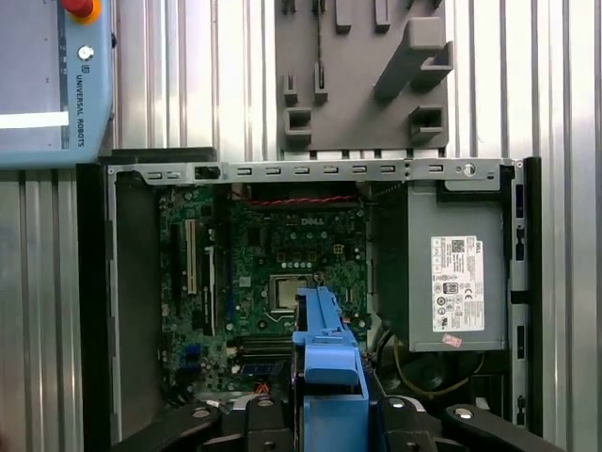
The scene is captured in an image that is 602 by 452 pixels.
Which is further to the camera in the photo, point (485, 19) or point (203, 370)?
point (485, 19)

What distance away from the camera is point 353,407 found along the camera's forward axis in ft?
0.411

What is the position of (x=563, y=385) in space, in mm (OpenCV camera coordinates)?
(332, 194, 463)

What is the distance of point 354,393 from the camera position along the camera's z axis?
5.28 inches

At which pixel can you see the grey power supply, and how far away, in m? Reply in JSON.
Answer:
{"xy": [452, 272], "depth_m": 0.301}

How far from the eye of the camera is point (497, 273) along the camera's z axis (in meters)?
0.301

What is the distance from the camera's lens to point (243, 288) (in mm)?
441

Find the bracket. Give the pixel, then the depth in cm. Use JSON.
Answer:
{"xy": [325, 347], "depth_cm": 14.1}

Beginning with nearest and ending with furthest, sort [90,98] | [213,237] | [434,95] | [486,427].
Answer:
[486,427] → [213,237] → [90,98] → [434,95]

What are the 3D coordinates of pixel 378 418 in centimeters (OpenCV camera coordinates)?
(2.5, 5.9, 11.7)

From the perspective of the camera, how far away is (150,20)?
0.450 meters

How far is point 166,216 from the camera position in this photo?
43.7 cm

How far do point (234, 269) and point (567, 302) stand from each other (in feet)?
1.361

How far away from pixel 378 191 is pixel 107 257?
266 millimetres

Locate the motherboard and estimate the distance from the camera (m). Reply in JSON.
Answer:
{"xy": [282, 272], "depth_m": 0.439}

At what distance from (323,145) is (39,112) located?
0.325 m

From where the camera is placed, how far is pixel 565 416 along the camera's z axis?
463 millimetres

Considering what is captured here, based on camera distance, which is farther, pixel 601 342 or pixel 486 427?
pixel 601 342

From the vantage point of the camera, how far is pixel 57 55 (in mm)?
414

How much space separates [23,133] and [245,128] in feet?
0.824
